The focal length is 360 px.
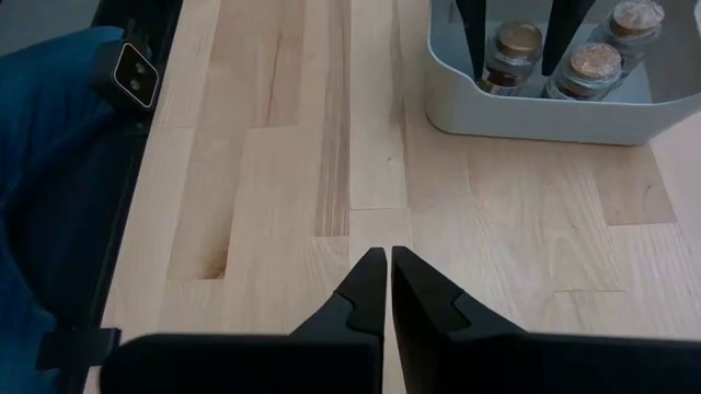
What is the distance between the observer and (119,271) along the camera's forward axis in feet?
0.896

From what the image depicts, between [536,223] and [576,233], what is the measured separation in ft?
0.092

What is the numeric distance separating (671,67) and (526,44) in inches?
4.89

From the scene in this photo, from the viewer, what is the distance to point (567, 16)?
22.6 centimetres

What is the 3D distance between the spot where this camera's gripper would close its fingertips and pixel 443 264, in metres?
0.157

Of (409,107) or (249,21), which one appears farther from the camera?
(249,21)

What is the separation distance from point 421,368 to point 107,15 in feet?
1.605

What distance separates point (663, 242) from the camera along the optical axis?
0.245 metres

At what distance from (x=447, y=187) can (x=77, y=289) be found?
11.70 inches

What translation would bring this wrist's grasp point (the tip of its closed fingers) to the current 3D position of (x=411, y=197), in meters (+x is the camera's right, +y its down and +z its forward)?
(0.034, -0.019, 0.166)

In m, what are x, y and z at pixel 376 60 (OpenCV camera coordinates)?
(0.021, -0.128, 0.328)

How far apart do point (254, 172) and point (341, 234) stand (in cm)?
9.2

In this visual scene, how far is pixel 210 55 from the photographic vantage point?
0.349 m

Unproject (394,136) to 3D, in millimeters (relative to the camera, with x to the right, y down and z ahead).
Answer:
(35, -52, 296)

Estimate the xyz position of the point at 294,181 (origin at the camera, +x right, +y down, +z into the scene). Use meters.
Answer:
(-0.048, -0.014, 0.289)

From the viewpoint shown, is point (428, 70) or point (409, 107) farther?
point (409, 107)

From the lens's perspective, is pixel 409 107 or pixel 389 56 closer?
pixel 409 107

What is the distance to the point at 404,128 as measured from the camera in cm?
29.8

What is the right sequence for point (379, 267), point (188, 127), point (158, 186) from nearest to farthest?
point (379, 267)
point (158, 186)
point (188, 127)

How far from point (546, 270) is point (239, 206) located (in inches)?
9.20

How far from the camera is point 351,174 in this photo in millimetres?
287

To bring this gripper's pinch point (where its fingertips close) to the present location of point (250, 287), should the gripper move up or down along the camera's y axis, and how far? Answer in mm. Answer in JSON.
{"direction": "down", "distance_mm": 47}

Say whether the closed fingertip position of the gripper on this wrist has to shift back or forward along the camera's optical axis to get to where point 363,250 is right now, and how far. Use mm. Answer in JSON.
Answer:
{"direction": "forward", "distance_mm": 154}

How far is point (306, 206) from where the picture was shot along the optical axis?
0.918ft

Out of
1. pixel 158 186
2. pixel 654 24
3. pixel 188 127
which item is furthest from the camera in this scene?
pixel 188 127

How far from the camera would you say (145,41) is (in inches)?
13.20

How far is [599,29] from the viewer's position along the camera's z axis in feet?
0.867
